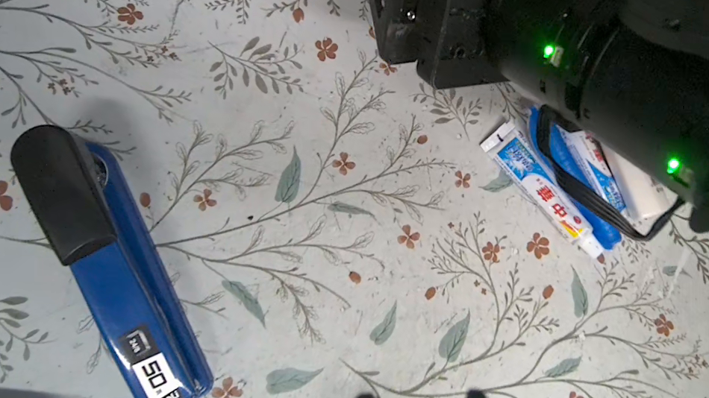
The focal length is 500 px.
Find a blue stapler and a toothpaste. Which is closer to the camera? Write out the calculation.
Blue stapler: pixel (70, 177), depth: about 24.0 cm
Toothpaste: pixel (508, 149), depth: about 35.9 cm
Depths: 24.0 < 35.9
Closer to the camera: blue stapler
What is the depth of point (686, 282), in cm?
36.7
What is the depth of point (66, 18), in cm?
31.6
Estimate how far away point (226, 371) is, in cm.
27.9
